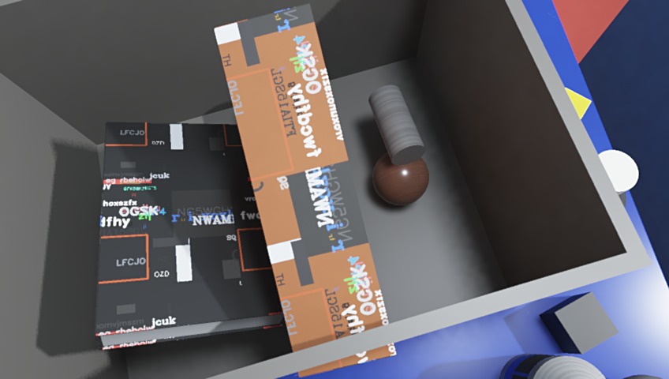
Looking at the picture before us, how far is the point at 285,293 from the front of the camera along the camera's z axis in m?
0.275

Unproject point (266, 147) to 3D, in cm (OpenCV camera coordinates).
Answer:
(-4.0, -2.4, 27.5)

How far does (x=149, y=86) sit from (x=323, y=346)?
33.2 cm

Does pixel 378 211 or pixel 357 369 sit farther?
pixel 378 211

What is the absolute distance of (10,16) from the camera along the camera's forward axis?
345mm

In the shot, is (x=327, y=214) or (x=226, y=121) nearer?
(x=327, y=214)

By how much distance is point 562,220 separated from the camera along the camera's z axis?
323mm

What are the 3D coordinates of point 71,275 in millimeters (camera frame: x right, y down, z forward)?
(-229, 74, 413)

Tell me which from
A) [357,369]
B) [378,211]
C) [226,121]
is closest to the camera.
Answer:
[357,369]

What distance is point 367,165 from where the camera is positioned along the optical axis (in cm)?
51.6

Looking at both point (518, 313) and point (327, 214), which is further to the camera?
point (518, 313)

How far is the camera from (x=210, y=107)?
53.3 centimetres

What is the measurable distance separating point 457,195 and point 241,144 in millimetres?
235

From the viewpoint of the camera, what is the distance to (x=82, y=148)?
0.502 metres

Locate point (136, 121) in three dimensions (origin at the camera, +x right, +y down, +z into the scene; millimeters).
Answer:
(-215, -74, 517)

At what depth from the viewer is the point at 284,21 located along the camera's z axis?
275 mm

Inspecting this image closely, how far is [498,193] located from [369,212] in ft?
0.444

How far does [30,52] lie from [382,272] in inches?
14.36

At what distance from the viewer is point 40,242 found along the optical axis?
1.257ft

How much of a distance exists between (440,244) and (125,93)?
1.143 ft

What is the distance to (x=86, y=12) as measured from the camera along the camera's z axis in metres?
0.361

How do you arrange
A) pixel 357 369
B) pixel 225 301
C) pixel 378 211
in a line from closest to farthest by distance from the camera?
pixel 225 301
pixel 357 369
pixel 378 211

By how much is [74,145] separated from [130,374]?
0.236 meters
